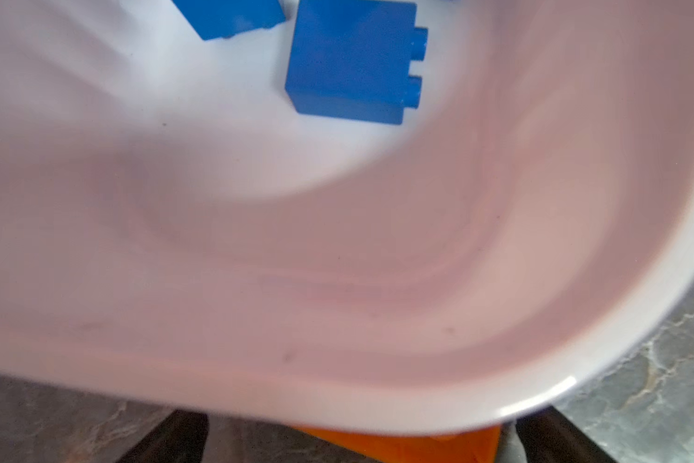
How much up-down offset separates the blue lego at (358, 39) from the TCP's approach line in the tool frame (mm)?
94 up

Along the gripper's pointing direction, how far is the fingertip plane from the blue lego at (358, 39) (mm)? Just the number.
53

